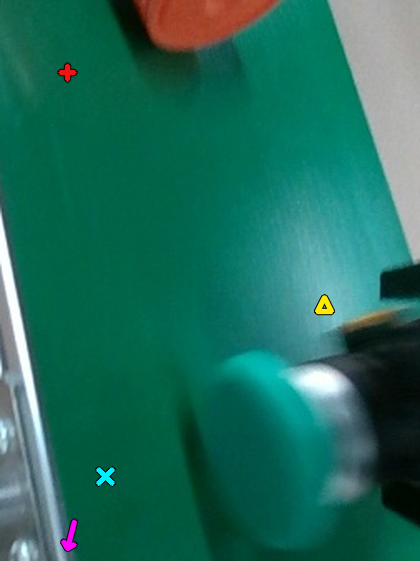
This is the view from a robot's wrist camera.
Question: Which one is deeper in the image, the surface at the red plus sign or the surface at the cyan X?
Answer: surface at the red plus sign

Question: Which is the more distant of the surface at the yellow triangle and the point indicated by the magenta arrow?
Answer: surface at the yellow triangle

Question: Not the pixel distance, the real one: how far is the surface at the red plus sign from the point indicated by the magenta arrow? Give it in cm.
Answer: 11.0

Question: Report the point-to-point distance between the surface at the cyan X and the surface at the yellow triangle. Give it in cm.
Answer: 8.9

